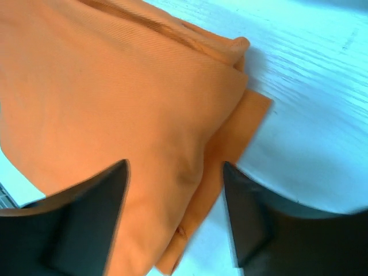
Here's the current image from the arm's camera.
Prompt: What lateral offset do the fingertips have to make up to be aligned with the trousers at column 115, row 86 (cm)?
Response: 5.4 cm left

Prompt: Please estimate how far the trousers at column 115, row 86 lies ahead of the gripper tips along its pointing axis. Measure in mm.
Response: 78 mm

